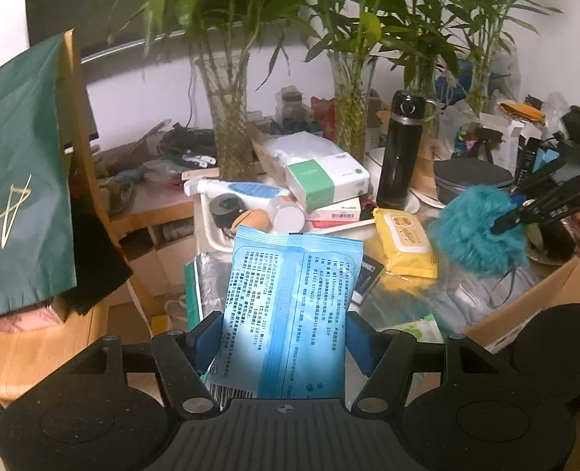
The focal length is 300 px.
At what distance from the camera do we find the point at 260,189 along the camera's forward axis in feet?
1.82

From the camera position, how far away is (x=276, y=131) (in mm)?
910

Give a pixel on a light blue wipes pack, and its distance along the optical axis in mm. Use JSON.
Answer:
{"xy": [293, 298], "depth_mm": 142}

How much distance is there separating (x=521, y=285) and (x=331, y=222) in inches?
15.27

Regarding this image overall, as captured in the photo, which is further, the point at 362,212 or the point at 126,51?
the point at 126,51

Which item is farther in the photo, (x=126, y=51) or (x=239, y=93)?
(x=126, y=51)

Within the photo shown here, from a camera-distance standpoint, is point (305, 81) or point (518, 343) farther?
point (305, 81)

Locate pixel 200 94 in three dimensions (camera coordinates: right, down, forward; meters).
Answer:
(-0.321, -0.513, 0.948)

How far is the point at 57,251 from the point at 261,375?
40.5cm

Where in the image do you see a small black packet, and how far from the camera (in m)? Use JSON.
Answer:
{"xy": [369, 277], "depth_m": 0.406}

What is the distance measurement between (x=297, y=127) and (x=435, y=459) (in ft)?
3.02

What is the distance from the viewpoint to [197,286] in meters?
0.43

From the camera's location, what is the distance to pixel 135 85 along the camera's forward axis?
83.8 centimetres

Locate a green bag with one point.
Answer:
[16, 191]

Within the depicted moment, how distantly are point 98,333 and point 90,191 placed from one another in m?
0.31

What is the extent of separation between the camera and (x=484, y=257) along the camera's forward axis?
28.4 centimetres

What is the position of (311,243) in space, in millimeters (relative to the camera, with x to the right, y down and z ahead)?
(11, 4, 153)

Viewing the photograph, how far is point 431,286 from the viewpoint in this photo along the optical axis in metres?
0.42

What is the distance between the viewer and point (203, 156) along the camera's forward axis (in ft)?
2.47

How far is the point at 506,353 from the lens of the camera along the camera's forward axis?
0.768ft
